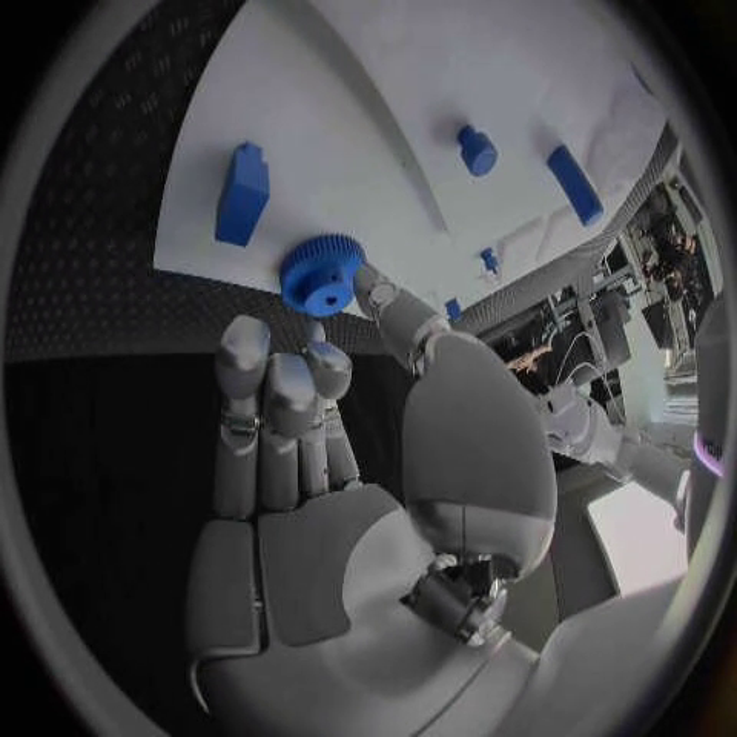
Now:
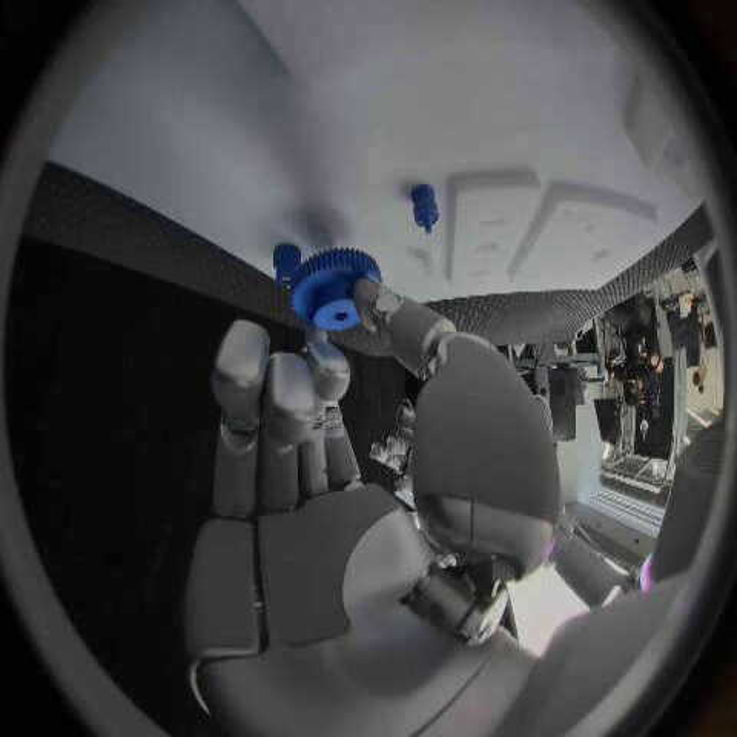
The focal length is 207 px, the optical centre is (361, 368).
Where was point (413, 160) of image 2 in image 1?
[483, 242]
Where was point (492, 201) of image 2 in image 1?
[521, 242]
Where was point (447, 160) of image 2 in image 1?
[498, 235]
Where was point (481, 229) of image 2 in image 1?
[516, 253]
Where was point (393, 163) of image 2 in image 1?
[473, 246]
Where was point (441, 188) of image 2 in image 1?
[495, 245]
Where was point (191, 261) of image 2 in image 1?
[332, 332]
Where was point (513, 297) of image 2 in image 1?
[541, 268]
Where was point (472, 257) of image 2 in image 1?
[512, 266]
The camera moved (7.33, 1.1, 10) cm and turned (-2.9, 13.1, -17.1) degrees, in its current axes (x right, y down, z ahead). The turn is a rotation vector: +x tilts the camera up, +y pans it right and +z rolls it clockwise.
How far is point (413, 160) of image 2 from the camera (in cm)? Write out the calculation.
Same point in image 1: (483, 242)
Lens distortion: too large to triangulate
Depth by eye ≈ 8.0 cm
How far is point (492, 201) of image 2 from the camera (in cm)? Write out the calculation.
Same point in image 1: (521, 242)
Lens distortion: too large to triangulate
Depth by eye ≈ 8.9 cm
